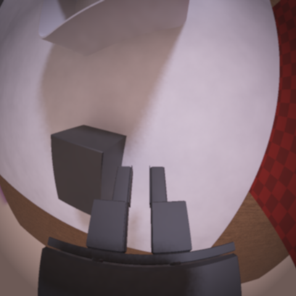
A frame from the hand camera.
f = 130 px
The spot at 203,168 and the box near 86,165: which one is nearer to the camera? Looks like the box near 86,165.
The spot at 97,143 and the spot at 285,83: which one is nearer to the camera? Looks like the spot at 97,143.
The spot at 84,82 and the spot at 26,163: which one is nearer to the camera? Looks like the spot at 84,82.
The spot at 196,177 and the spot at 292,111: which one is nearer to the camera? Looks like the spot at 196,177.
